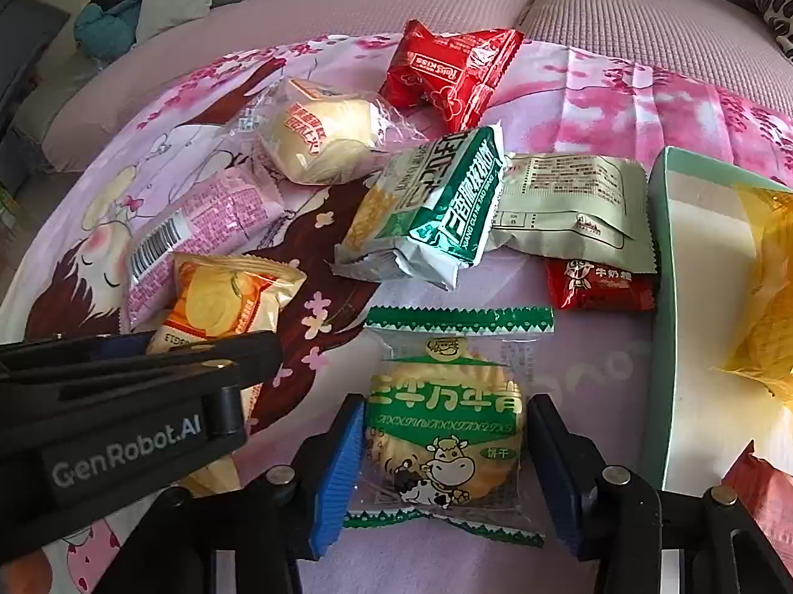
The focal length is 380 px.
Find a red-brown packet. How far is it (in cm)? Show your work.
Position in the image: (579, 284)
Endpoints: (600, 310), (601, 263)
Apparent span = √((601 − 600)² + (310 − 263)²) = 47 px
Physical span ≈ 1.7 cm
Depth = focal length × physical span / apparent span = 380 × 1.7 / 47 = 13.7 cm
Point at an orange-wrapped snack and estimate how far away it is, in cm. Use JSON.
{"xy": [226, 295], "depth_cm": 11.9}
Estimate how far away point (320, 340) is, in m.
0.144
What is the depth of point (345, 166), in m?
0.170
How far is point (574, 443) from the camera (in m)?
0.088
